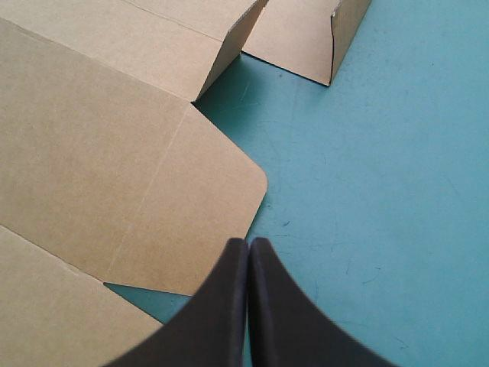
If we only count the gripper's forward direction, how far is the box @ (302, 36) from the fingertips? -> About 330 mm, forward only.
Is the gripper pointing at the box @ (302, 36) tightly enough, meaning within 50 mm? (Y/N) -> N
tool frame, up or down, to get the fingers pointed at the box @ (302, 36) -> The gripper should go up.
